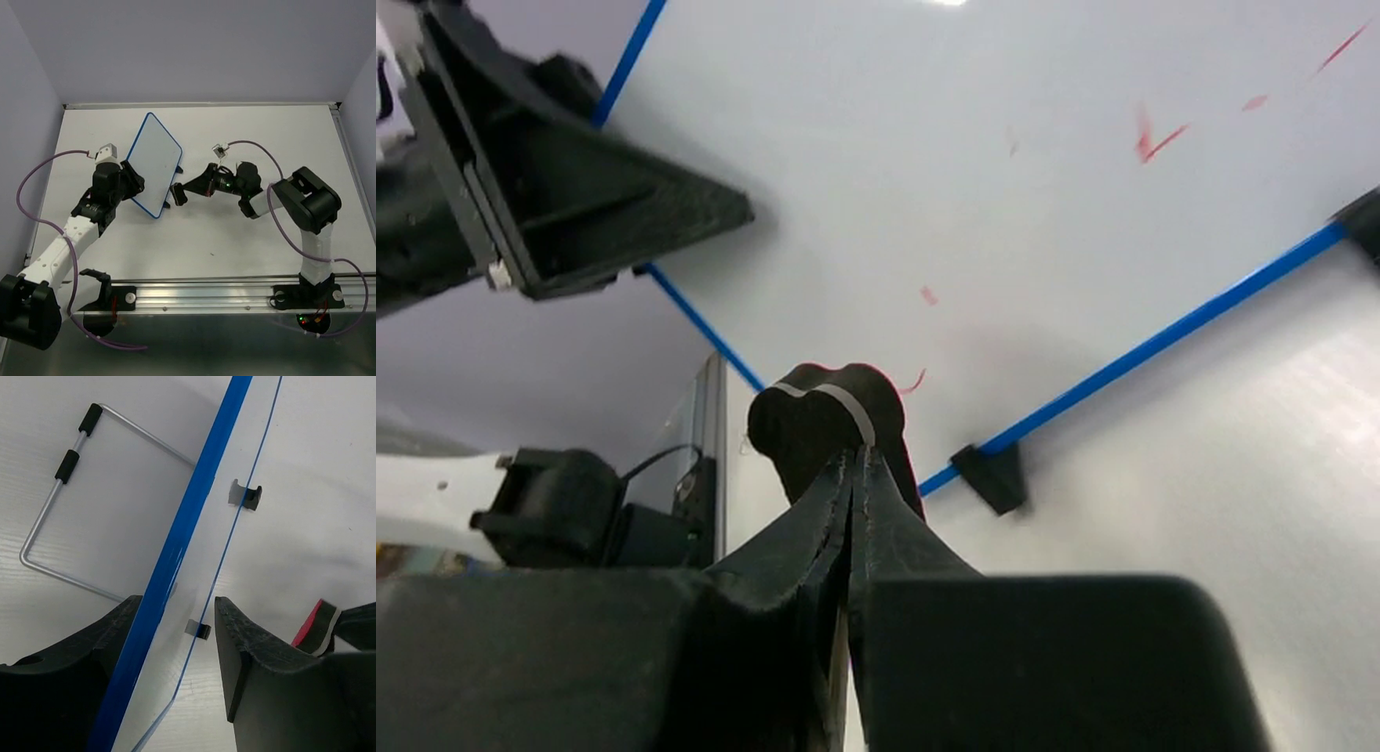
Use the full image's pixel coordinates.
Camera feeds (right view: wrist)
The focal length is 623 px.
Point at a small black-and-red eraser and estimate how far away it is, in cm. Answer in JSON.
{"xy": [824, 410], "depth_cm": 14.7}
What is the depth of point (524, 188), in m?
0.22
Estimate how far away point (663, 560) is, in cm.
46.3
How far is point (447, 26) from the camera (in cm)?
20.1
